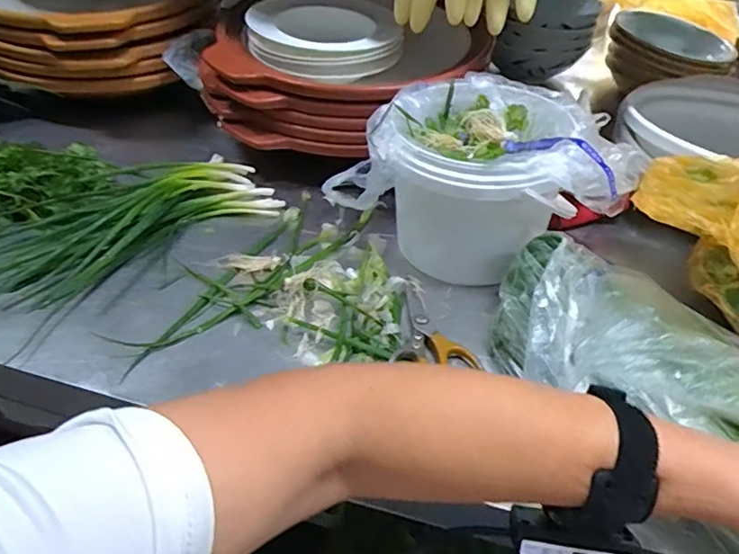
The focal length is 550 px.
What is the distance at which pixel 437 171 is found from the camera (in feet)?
1.72

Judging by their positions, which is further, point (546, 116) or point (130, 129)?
point (130, 129)

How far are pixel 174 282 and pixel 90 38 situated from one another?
358mm

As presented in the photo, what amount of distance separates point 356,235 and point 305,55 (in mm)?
251

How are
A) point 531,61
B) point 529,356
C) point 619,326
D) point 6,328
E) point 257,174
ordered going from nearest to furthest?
point 619,326, point 529,356, point 6,328, point 257,174, point 531,61

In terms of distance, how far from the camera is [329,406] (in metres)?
0.27

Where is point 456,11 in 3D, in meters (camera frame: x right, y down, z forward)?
(0.101, -0.307, 0.630)

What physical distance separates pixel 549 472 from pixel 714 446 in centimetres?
8.9

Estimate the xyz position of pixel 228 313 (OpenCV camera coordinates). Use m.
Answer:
(-0.146, 0.038, 0.579)

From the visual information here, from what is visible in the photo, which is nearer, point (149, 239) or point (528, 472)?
point (528, 472)

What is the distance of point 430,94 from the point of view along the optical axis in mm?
627

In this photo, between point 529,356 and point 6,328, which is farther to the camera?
point 6,328

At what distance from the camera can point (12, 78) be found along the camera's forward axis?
78.1 centimetres

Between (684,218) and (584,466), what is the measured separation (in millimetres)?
386

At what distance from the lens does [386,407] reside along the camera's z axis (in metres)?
0.28

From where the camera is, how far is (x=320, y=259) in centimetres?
64.2

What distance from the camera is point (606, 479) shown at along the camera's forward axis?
27.6cm

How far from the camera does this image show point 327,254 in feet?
2.14

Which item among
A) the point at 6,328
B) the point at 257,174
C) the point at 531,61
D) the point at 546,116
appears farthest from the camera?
the point at 531,61

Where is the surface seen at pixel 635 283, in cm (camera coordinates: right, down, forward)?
(22.8, 0.6, 46.0)

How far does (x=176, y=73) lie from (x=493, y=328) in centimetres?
63.4

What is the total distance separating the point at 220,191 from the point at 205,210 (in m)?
0.04

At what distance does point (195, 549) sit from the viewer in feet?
0.73
